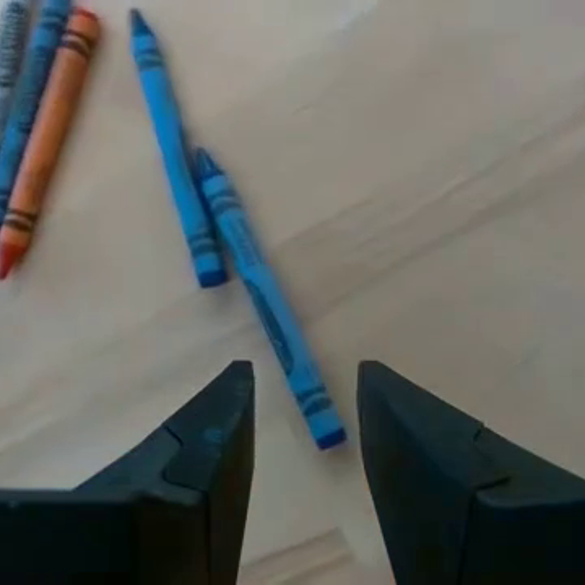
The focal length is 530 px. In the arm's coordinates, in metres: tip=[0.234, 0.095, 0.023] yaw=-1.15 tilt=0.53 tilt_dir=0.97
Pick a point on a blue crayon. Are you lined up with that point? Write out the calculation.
Blue crayon: at (283, 327)
Going straight down, the gripper lands at: (337, 379)
Offset right in the picture ≈ -0.014 m
Offset up in the picture ≈ 0.014 m
Picture right, in the arm's axes = (cos(yaw), sin(yaw)) = (cos(-1.15), sin(-1.15)) = (0.408, -0.913)
Picture up, in the arm's axes = (-sin(yaw), cos(yaw)) = (0.913, 0.408)
Move = offset right × picture right + offset up × picture up = -0.014 × (0.408, -0.913) + 0.014 × (0.913, 0.408) = (0.007, 0.018) m
Goal = tip + move = (0.234, 0.095) + (0.007, 0.018) = (0.241, 0.113) m
Length of the move = √(0.007² + 0.018²) = 0.019 m
Lined up (within 0.02 m)? 0.019 < 0.02, so yes
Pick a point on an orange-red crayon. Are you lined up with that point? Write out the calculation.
Orange-red crayon: at (82, 34)
Going straight down, the gripper lands at: (337, 379)
Offset right in the picture ≈ -0.079 m
Offset up in the picture ≈ 0.108 m
Picture right, in the arm's axes = (cos(yaw), sin(yaw)) = (cos(-1.15), sin(-1.15)) = (0.408, -0.913)
Picture up, in the arm's axes = (-sin(yaw), cos(yaw)) = (0.913, 0.408)
Move = offset right × picture right + offset up × picture up = -0.079 × (0.408, -0.913) + 0.108 × (0.913, 0.408) = (0.066, 0.116) m
Goal = tip + move = (0.234, 0.095) + (0.066, 0.116) = (0.300, 0.211) m
Length of the move = √(0.066² + 0.116²) = 0.133 m
Lined up (within 0.02 m)? 0.133 ≥ 0.02, so no
